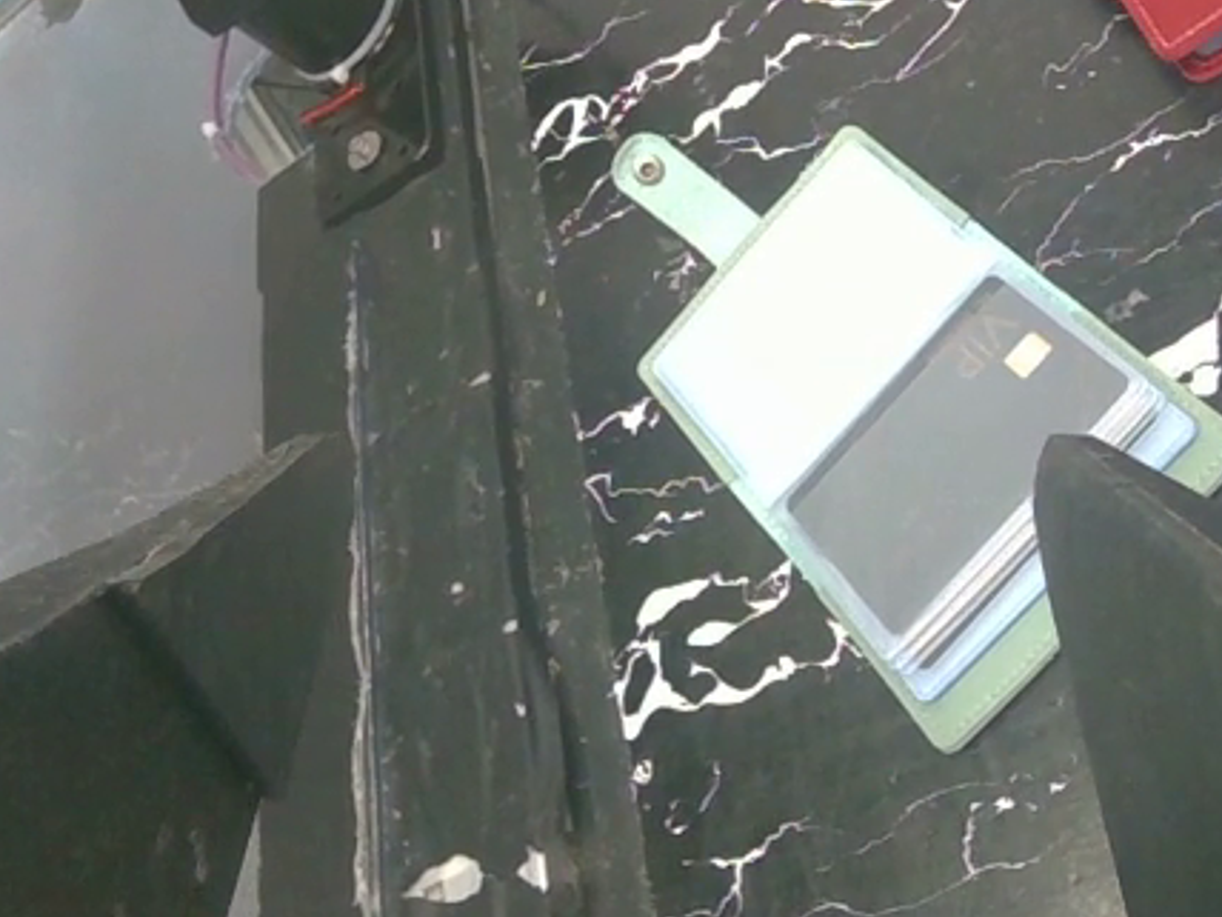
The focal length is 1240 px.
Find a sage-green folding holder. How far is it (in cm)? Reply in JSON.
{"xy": [755, 321], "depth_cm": 37.2}
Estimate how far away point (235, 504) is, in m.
0.12
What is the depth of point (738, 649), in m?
0.34
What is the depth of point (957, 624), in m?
0.30
